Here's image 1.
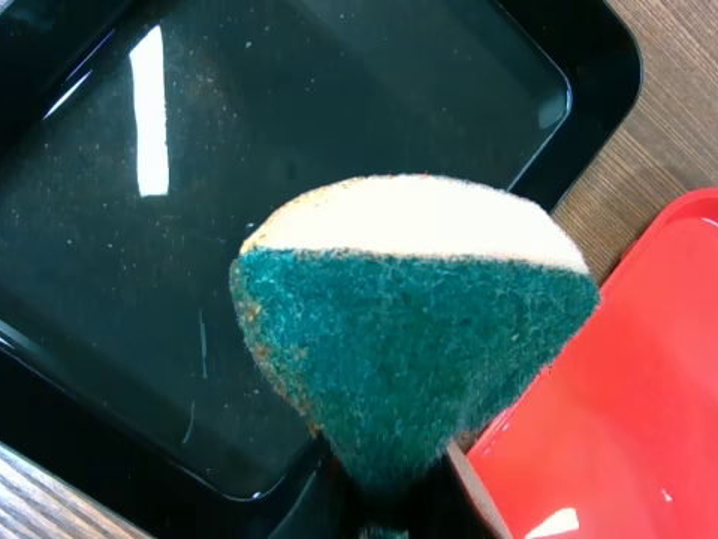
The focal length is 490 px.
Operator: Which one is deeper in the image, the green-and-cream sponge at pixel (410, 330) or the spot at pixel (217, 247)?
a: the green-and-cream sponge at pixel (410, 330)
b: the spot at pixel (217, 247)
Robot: b
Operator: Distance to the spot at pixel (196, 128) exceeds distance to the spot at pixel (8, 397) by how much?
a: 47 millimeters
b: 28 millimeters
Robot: b
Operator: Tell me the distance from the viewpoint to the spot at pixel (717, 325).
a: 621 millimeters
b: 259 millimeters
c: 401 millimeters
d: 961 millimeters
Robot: b
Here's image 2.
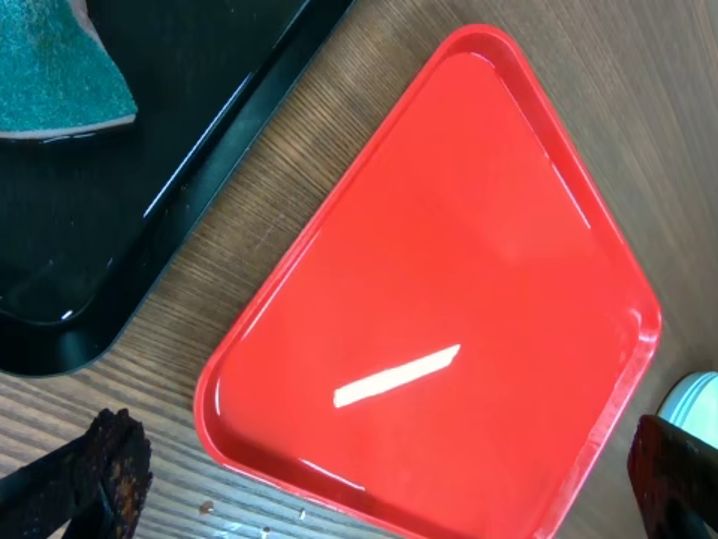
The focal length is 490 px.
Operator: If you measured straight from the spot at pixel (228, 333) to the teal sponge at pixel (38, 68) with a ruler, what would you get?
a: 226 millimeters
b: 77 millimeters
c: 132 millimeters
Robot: c
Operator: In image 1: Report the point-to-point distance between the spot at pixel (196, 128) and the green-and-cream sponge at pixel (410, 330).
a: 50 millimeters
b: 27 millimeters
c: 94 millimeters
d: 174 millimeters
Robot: d
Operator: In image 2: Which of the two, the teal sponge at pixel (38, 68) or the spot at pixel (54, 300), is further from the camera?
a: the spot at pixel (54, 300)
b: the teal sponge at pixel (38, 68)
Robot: a
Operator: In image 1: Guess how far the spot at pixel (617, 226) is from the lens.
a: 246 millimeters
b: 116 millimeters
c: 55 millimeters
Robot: a
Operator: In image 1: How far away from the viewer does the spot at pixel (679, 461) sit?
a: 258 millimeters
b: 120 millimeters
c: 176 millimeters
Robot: a
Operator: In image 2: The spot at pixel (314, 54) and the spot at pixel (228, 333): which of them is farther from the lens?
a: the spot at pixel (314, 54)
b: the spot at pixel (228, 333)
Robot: b
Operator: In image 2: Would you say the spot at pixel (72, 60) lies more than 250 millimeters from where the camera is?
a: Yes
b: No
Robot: b
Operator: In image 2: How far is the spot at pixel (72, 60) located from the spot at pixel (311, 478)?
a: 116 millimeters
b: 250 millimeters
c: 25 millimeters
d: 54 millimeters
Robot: b
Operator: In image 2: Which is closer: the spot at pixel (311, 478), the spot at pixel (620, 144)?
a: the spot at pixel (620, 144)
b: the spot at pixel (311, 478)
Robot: b
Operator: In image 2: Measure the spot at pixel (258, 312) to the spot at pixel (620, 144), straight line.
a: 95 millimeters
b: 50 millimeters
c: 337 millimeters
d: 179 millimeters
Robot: c
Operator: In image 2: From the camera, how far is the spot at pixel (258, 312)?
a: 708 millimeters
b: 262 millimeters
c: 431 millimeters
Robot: b
